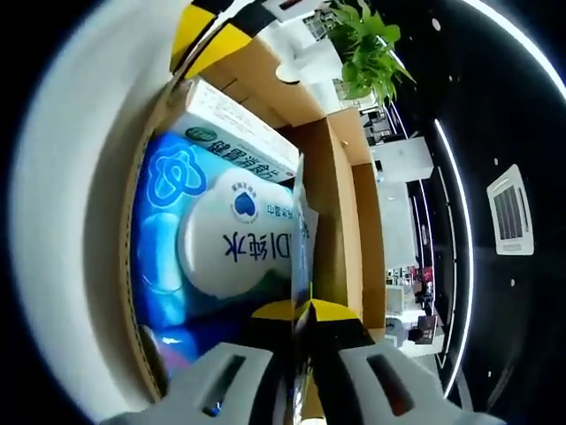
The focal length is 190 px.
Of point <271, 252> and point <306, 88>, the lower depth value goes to point <271, 252>.
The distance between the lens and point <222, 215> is 94 millimetres.
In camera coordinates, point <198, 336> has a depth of 68 millimetres.
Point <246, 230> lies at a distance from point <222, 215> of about 18 millimetres.
